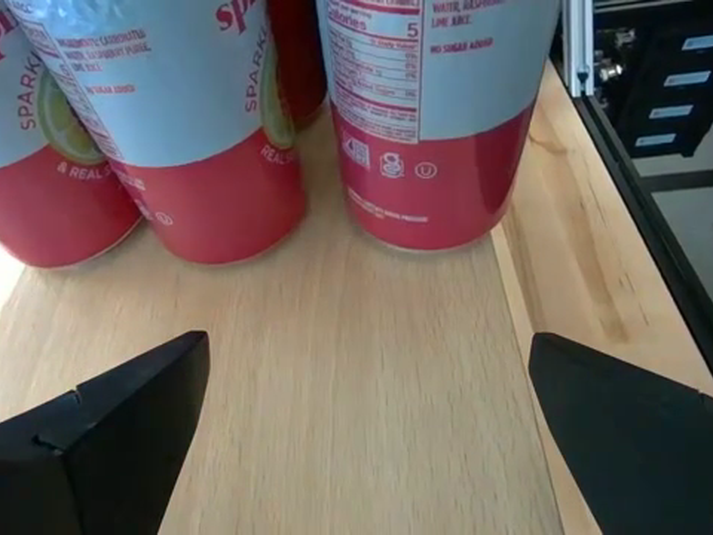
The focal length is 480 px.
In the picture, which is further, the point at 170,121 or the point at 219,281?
the point at 219,281

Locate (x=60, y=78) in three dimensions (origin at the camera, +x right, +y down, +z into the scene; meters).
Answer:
(-0.079, -0.051, 0.124)

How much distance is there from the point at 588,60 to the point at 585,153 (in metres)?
0.106

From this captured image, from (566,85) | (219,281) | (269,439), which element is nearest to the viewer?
(269,439)

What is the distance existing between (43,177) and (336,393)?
122mm

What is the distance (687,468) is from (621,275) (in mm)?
307

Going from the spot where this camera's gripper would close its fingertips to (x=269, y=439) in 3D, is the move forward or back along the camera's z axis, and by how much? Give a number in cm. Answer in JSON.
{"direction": "forward", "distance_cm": 3.8}

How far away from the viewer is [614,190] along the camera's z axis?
0.388 meters

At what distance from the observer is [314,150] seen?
0.734ft

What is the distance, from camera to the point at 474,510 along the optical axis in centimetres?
13.3

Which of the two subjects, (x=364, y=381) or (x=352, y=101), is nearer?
(x=352, y=101)

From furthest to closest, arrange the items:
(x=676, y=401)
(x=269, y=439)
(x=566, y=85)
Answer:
(x=566, y=85) → (x=269, y=439) → (x=676, y=401)

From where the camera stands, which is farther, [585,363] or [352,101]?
[352,101]

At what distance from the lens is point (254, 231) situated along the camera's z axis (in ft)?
0.556

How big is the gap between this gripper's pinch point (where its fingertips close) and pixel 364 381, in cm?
5.0

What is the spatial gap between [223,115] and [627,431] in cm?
11.9

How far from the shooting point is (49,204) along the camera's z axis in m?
0.163

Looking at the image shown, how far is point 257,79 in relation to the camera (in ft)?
0.442

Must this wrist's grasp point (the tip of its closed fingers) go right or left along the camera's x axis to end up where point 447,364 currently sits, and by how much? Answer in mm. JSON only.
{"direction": "right", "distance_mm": 25}

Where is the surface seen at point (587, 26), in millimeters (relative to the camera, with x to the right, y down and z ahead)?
(211, -221, 450)

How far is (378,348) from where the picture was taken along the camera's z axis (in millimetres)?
163

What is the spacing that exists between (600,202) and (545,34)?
291 millimetres

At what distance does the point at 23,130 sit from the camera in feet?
0.469

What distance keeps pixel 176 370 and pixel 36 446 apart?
0.101 ft

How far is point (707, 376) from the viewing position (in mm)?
297

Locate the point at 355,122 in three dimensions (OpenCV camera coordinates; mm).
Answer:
(0, -41, 136)

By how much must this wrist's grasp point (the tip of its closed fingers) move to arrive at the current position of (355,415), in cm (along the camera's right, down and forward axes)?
(-0.5, 2.6, 4.1)
